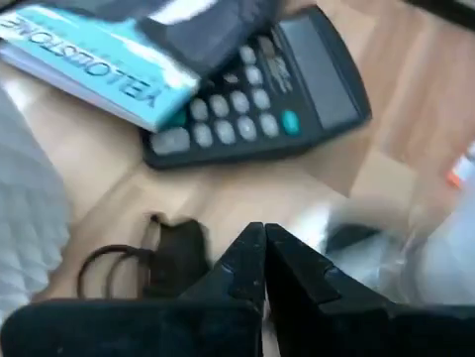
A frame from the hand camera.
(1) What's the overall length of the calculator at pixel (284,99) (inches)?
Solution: Somewhere around 5.8in.
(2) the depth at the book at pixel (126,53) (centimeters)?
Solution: The book at pixel (126,53) sits about 21.0cm away.
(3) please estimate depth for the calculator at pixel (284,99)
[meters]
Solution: I'd estimate 0.209m.
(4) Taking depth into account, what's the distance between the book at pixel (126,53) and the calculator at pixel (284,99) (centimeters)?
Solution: Roughly 10.8cm.
